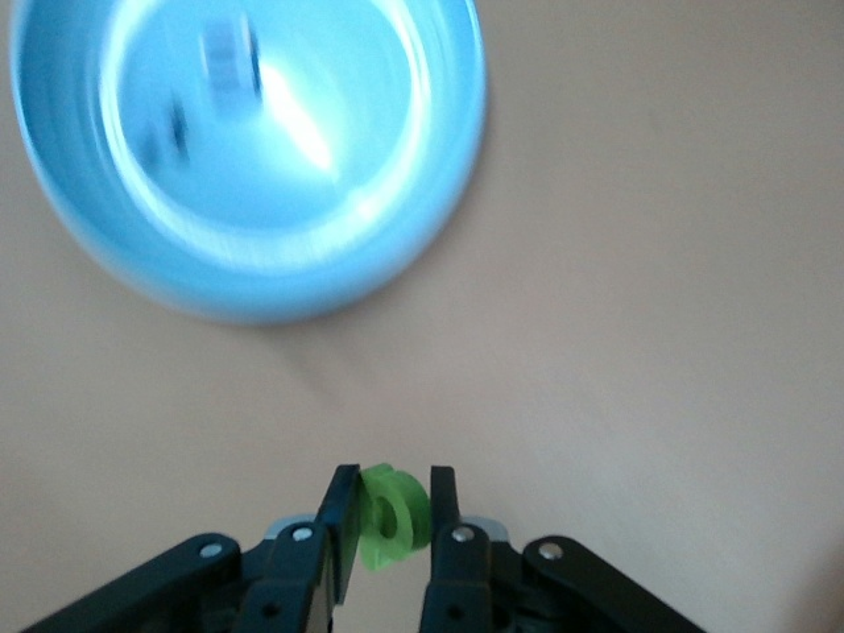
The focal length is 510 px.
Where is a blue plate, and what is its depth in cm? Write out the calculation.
Location: (253, 157)
Endpoints: (33, 160), (474, 160)
Apparent span = 474 - 33 = 441 px
True span ~ 18.5 cm
Depth = focal length * true span / apparent span = 510 * 18.5 / 441 = 21.4 cm
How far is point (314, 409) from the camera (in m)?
0.244
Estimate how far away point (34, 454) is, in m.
0.243
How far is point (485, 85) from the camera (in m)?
0.238
